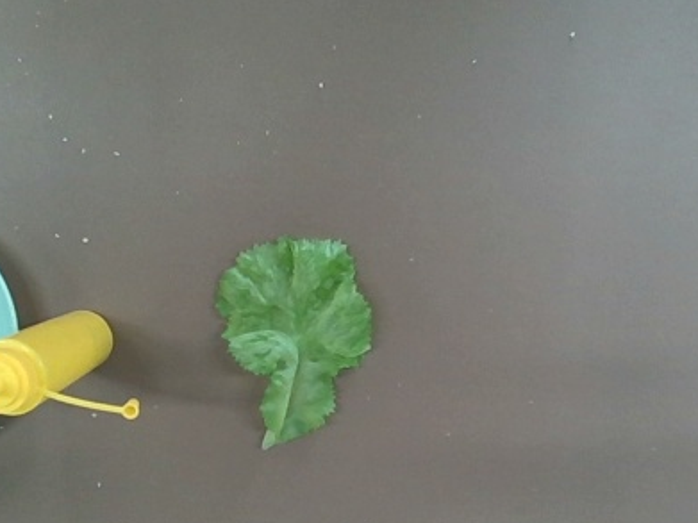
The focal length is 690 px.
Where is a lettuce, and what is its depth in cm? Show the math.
Position in the image: (295, 309)
Endpoints: (269, 243), (330, 414)
Apparent size = √((330 − 269)² + (414 − 243)²) = 182 px
Physical size ≈ 14.4 cm
Distance = focal length × physical size / apparent size = 690 × 14.4 / 182 = 54.6 cm
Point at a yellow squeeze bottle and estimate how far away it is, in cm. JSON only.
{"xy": [25, 368], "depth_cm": 40.8}
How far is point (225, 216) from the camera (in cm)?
53.5
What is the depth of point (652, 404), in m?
0.550
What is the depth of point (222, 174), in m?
0.529
